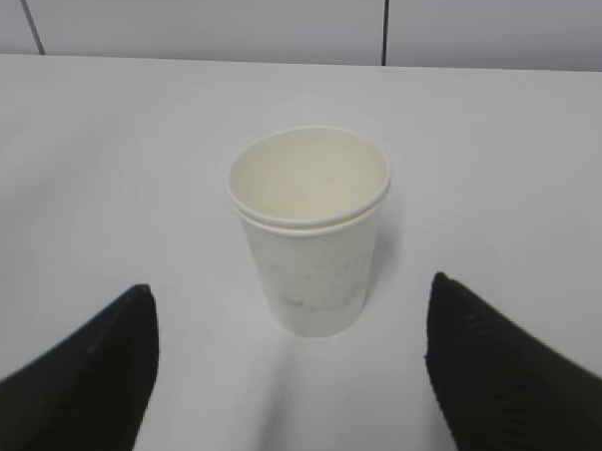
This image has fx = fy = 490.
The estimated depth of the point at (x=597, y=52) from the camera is 45.7cm.
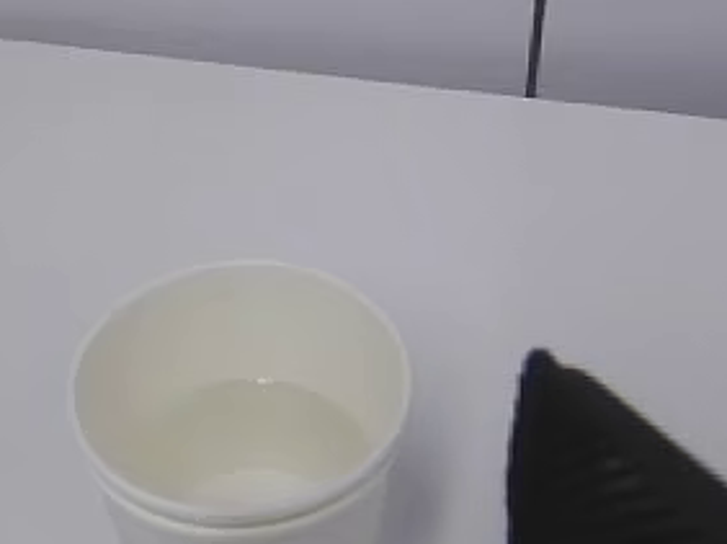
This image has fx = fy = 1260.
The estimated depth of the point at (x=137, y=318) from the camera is 28.5cm.
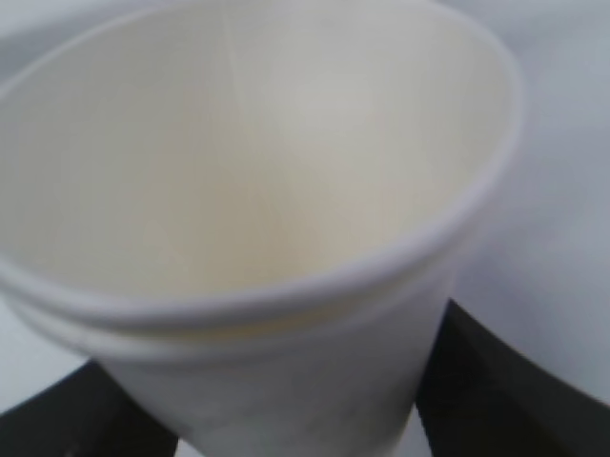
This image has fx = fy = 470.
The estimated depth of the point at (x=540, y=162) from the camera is 21.0cm.
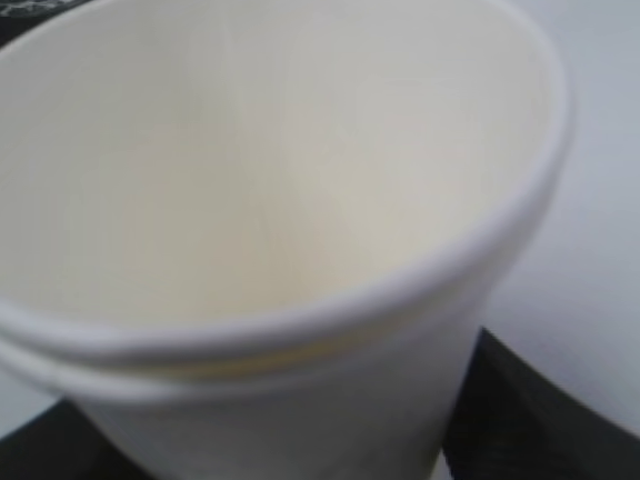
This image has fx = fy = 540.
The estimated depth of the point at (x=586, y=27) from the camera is 30.2cm.
